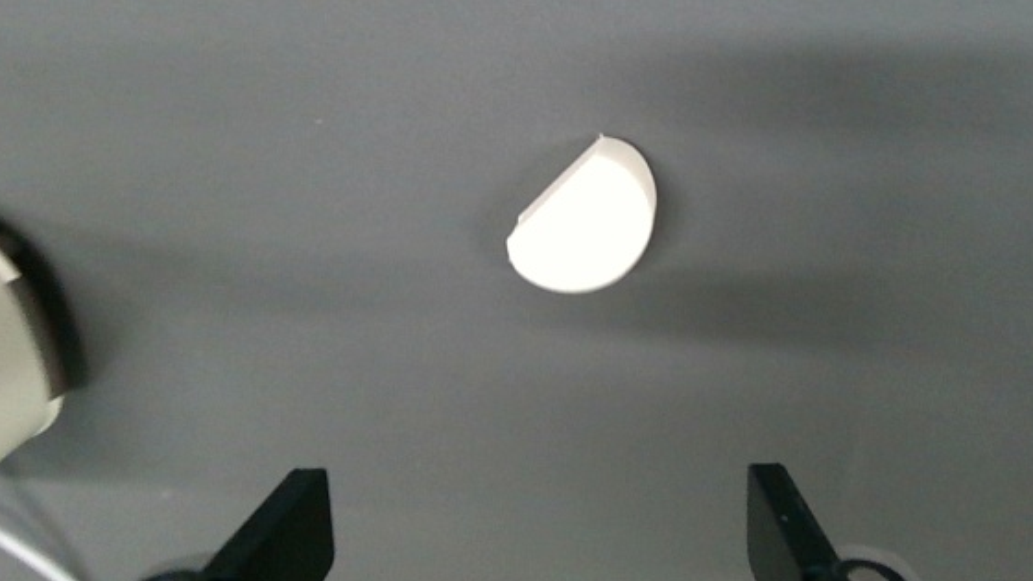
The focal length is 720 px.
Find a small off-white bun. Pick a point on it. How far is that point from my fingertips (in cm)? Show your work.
Where the fingertips would meet: at (541, 512), depth ≈ 16.4 cm
Small off-white bun: at (581, 218), depth ≈ 26.9 cm
Forward = object depth − fingertip depth = 26.9 − 16.4 = 10.5 cm
Right of the fingertips ≈ 0.9 cm
Down from the fingertips ≈ -7.1 cm
Distance = √(forward² + right² + down²) = √(10.5² + 0.9² + (-7.1)²) = 12.7 cm
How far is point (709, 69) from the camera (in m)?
0.271
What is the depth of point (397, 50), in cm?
28.4
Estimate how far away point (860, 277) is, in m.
0.298
